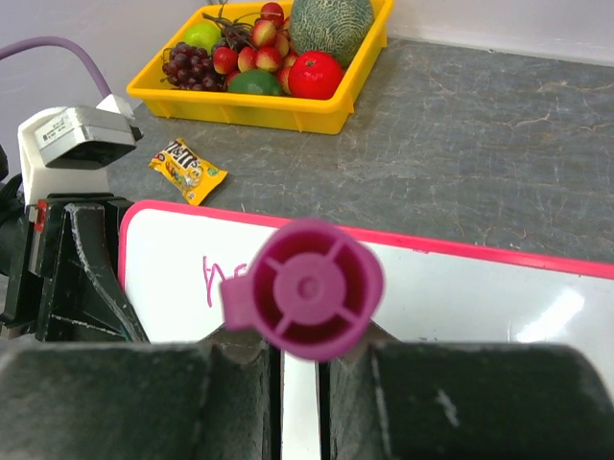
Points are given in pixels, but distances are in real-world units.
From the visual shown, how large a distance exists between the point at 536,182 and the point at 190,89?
1.645 ft

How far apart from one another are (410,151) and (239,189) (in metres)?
0.221

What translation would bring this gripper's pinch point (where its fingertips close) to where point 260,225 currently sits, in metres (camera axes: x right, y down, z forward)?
(-0.023, -0.021, 0.058)

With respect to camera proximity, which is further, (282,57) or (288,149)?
(282,57)

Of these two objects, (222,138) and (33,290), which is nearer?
(33,290)

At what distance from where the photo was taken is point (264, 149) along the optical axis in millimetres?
523

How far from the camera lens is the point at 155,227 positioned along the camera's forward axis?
232mm

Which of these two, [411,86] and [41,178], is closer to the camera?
[41,178]

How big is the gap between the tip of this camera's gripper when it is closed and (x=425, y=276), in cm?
6.7

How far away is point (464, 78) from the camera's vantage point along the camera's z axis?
19.67 inches

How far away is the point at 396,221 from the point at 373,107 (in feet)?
0.630

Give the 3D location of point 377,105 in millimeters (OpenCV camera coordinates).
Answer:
(99, -171, 513)

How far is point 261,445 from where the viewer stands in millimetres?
71

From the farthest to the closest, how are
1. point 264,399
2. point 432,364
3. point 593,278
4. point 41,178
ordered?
point 41,178
point 593,278
point 264,399
point 432,364

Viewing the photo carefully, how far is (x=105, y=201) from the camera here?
25.0 centimetres

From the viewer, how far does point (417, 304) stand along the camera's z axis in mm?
182

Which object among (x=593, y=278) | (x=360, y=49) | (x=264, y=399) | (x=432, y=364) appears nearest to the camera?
(x=432, y=364)

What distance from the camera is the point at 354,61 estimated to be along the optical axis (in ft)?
1.568

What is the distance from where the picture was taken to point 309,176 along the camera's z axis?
18.65 inches

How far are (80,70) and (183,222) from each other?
590mm

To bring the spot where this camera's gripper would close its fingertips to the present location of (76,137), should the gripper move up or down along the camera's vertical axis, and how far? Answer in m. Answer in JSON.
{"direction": "up", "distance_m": 0.071}

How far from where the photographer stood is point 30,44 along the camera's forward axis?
0.991ft

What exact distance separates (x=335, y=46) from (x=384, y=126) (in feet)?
0.428

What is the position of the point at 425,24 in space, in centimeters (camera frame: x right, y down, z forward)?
(18.4, -31.7, 57.0)

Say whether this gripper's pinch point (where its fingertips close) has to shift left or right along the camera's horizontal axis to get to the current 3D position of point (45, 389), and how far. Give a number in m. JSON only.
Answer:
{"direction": "left", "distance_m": 0.021}

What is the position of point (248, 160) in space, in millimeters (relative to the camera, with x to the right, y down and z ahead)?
(-78, -97, 519)

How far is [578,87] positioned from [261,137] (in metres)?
0.401
